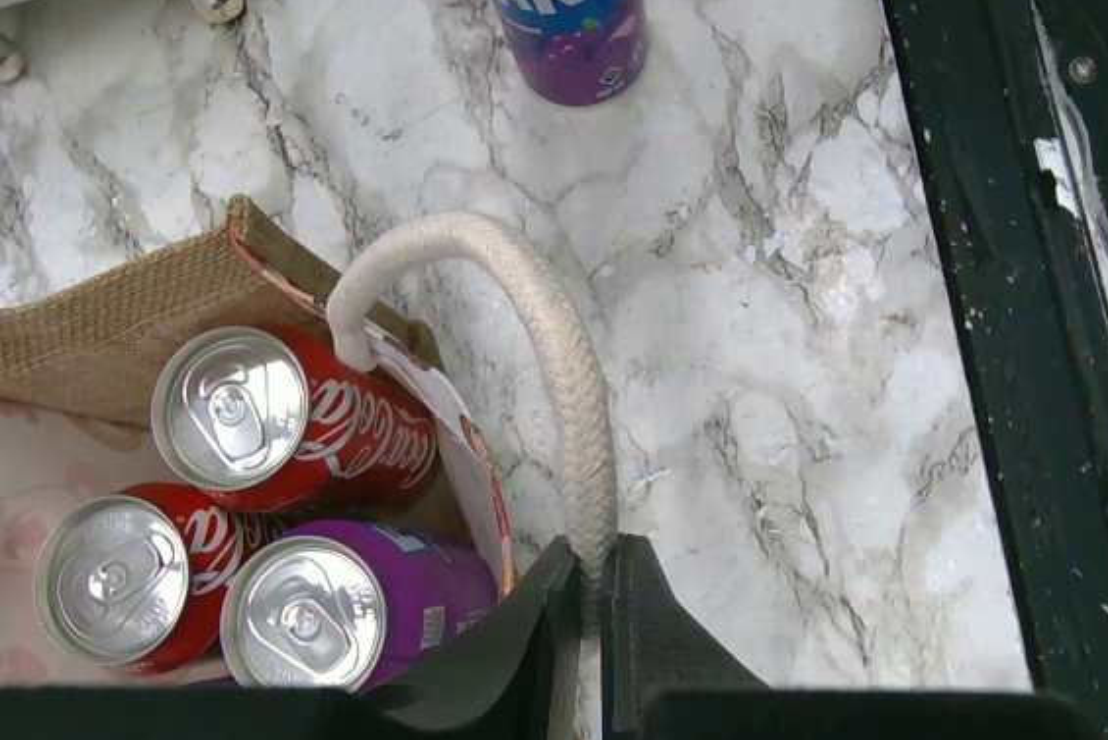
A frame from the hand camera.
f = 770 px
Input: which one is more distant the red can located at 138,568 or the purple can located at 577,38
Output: The purple can
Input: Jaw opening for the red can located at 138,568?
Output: ~60 millimetres
